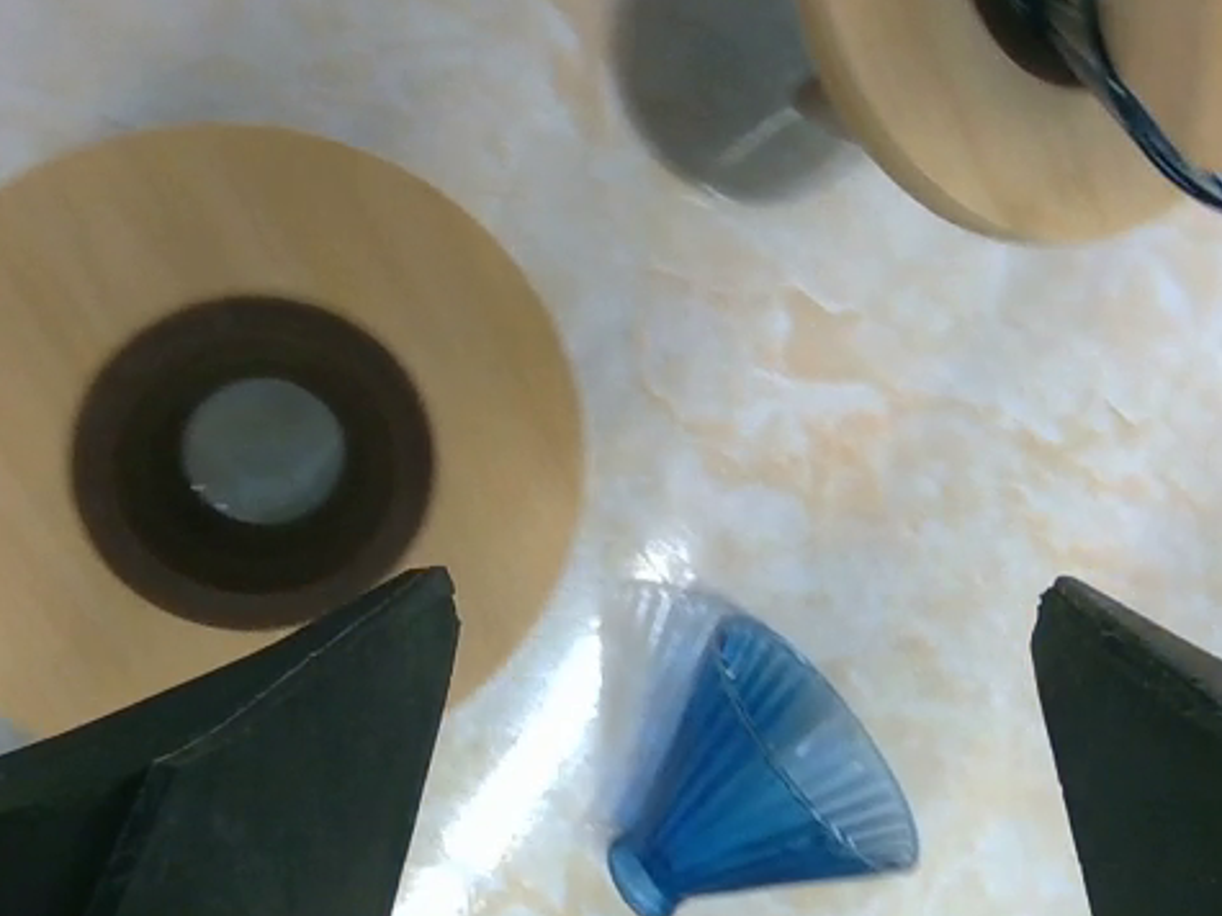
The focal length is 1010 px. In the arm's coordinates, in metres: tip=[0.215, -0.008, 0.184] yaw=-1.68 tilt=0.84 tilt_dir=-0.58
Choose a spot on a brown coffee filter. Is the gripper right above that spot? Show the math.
Brown coffee filter: at (155, 271)
Where the gripper would land: (488, 465)
Offset right in the picture ≈ -0.077 m
Offset up in the picture ≈ 0.051 m
Picture right, in the arm's axes = (cos(yaw), sin(yaw)) = (cos(-1.68), sin(-1.68)) = (-0.109, -0.994)
Picture up, in the arm's axes = (-sin(yaw), cos(yaw)) = (0.994, -0.109)
Move = offset right × picture right + offset up × picture up = -0.077 × (-0.109, -0.994) + 0.051 × (0.994, -0.109) = (0.059, 0.071) m
Goal = tip + move = (0.215, -0.008) + (0.059, 0.071) = (0.274, 0.063) m
Distance to move = √(0.059² + 0.071²) = 0.092 m
Lined up (within 0.02 m)? 0.092 ≥ 0.02, so no
